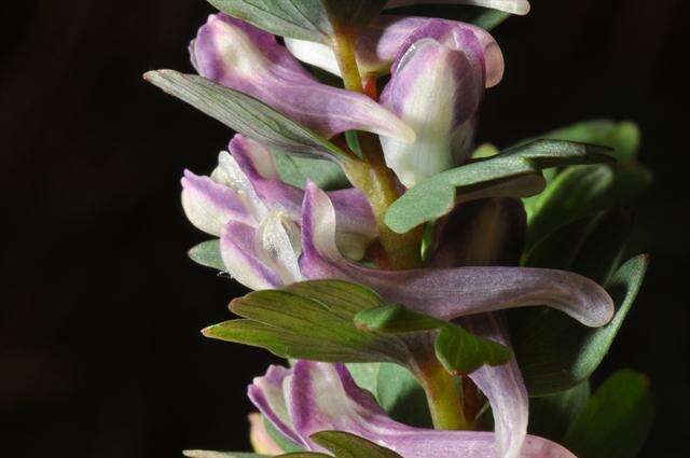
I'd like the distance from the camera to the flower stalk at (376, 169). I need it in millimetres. approximately 103 mm
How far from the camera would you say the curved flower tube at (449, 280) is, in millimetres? approximately 99 mm
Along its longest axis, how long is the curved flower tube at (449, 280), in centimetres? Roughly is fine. approximately 2 cm
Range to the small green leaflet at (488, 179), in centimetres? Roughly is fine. approximately 10 cm
